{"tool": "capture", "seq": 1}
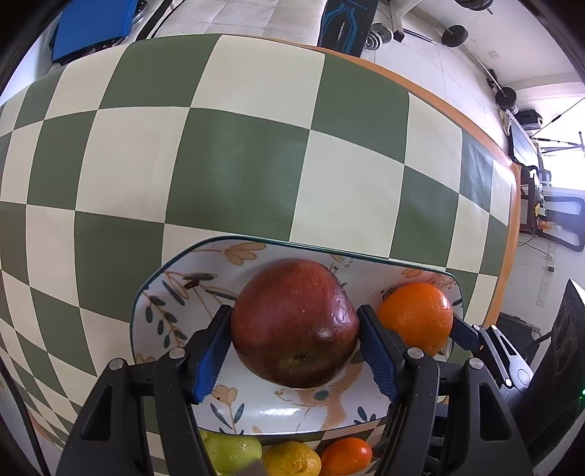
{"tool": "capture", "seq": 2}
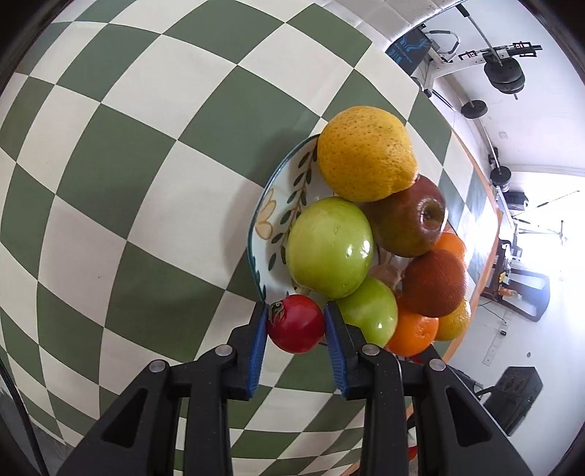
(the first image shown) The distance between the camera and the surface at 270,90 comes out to 0.119 metres.
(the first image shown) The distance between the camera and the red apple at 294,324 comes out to 0.084 metres.
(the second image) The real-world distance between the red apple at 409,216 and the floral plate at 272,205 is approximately 0.093 metres.
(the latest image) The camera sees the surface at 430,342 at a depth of 0.181 metres.
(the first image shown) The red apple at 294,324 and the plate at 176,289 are 0.071 metres apart.
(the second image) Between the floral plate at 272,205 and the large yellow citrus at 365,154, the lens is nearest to the large yellow citrus.
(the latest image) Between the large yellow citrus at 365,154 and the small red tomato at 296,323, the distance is 0.099 metres.
